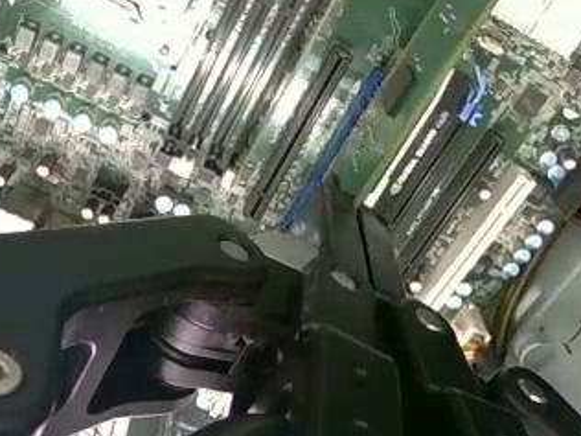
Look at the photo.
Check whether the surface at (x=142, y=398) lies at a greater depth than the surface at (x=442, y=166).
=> Nope
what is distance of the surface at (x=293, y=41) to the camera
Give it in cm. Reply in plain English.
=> In this image, the depth of the surface at (x=293, y=41) is roughly 31.7 cm.
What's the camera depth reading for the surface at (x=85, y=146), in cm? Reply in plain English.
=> The photo places the surface at (x=85, y=146) at a depth of 34.0 cm.
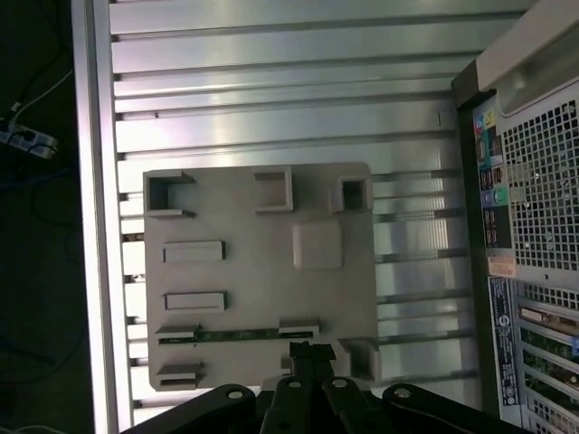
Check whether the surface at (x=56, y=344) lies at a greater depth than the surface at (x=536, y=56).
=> Yep
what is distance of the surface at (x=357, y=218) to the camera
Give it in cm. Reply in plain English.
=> In this image, the depth of the surface at (x=357, y=218) is roughly 34.5 cm.
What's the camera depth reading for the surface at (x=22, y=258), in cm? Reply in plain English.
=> The photo places the surface at (x=22, y=258) at a depth of 114.4 cm.
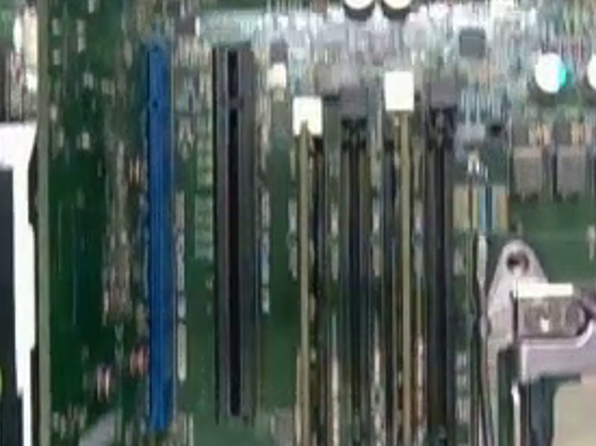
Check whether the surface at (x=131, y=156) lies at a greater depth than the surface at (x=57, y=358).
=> Yep
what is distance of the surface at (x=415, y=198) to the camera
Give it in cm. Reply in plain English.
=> In this image, the depth of the surface at (x=415, y=198) is roughly 20.5 cm.
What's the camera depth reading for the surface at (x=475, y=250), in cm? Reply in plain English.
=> The photo places the surface at (x=475, y=250) at a depth of 20.5 cm.
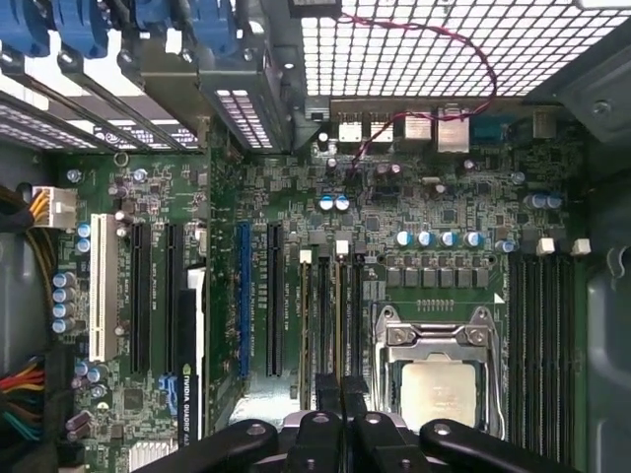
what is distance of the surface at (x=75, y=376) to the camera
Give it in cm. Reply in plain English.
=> In this image, the depth of the surface at (x=75, y=376) is roughly 23.0 cm.
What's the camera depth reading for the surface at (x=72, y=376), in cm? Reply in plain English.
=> The photo places the surface at (x=72, y=376) at a depth of 23.0 cm.
